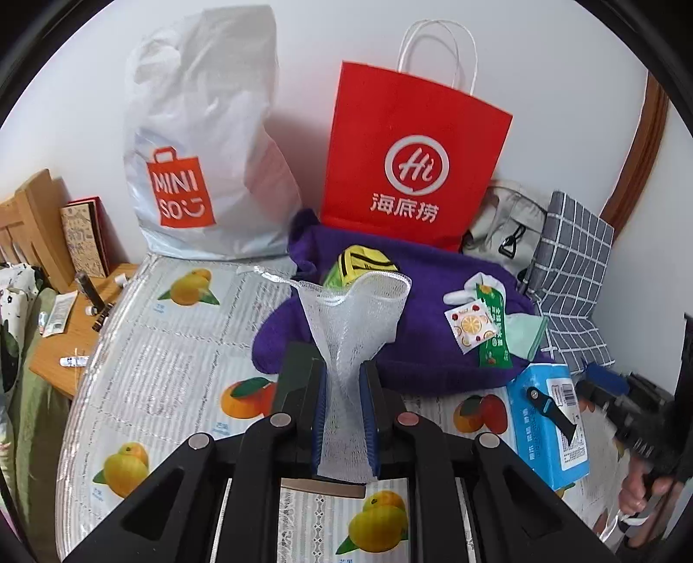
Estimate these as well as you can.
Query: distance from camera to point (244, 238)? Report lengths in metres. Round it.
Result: Approximately 0.31 m.
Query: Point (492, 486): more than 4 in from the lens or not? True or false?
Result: False.
